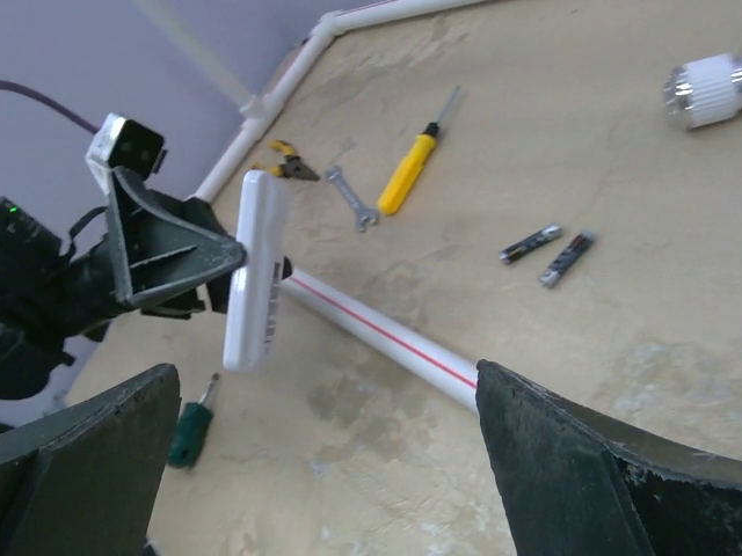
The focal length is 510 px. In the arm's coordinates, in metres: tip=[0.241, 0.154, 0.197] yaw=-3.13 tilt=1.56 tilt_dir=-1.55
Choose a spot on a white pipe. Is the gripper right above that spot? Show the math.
White pipe: at (392, 338)
Where the gripper would land: (562, 521)
Gap right in the picture ≈ -0.068 m
Gap up in the picture ≈ 0.131 m
Picture right, in the arm's axes = (cos(yaw), sin(yaw)) = (cos(-3.13), sin(-3.13)) = (-1.000, -0.012)
Picture up, in the arm's axes = (-sin(yaw), cos(yaw)) = (0.012, -1.000)
Move = gap right × picture right + gap up × picture up = -0.068 × (-1.000, -0.012) + 0.131 × (0.012, -1.000) = (0.070, -0.130) m
New position = tip + move = (0.241, 0.154) + (0.070, -0.130) = (0.311, 0.024) m
Distance to move = √(0.070² + (-0.130)²) = 0.148 m
Lined up (within 0.02 m)? 0.148 ≥ 0.02, so no
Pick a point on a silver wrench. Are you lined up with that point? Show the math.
Silver wrench: at (368, 217)
Where the gripper would land: (562, 521)
Gap right in the picture ≈ -0.091 m
Gap up in the picture ≈ 0.292 m
Picture right, in the arm's axes = (cos(yaw), sin(yaw)) = (cos(-3.13), sin(-3.13)) = (-1.000, -0.012)
Picture up, in the arm's axes = (-sin(yaw), cos(yaw)) = (0.012, -1.000)
Move = gap right × picture right + gap up × picture up = -0.091 × (-1.000, -0.012) + 0.292 × (0.012, -1.000) = (0.095, -0.291) m
New position = tip + move = (0.241, 0.154) + (0.095, -0.291) = (0.336, -0.137) m
Distance to move = √(0.095² + (-0.291)²) = 0.306 m
Lined up (within 0.02 m)? 0.306 ≥ 0.02, so no
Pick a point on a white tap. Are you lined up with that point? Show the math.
White tap: at (720, 83)
Where the gripper would land: (562, 521)
Gap right in the picture ≈ 0.167 m
Gap up in the picture ≈ 0.190 m
Picture right, in the arm's axes = (cos(yaw), sin(yaw)) = (cos(-3.13), sin(-3.13)) = (-1.000, -0.012)
Picture up, in the arm's axes = (-sin(yaw), cos(yaw)) = (0.012, -1.000)
Move = gap right × picture right + gap up × picture up = 0.167 × (-1.000, -0.012) + 0.190 × (0.012, -1.000) = (-0.165, -0.192) m
New position = tip + move = (0.241, 0.154) + (-0.165, -0.192) = (0.076, -0.038) m
Distance to move = √((-0.165)² + (-0.192)²) = 0.253 m
Lined up (within 0.02 m)? 0.253 ≥ 0.02, so no
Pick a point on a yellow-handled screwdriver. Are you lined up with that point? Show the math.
Yellow-handled screwdriver: at (413, 165)
Where the gripper would land: (562, 521)
Gap right in the picture ≈ -0.029 m
Gap up in the picture ≈ 0.310 m
Picture right, in the arm's axes = (cos(yaw), sin(yaw)) = (cos(-3.13), sin(-3.13)) = (-1.000, -0.012)
Picture up, in the arm's axes = (-sin(yaw), cos(yaw)) = (0.012, -1.000)
Move = gap right × picture right + gap up × picture up = -0.029 × (-1.000, -0.012) + 0.310 × (0.012, -1.000) = (0.033, -0.310) m
New position = tip + move = (0.241, 0.154) + (0.033, -0.310) = (0.274, -0.156) m
Distance to move = √(0.033² + (-0.310)²) = 0.312 m
Lined up (within 0.02 m)? 0.312 ≥ 0.02, so no
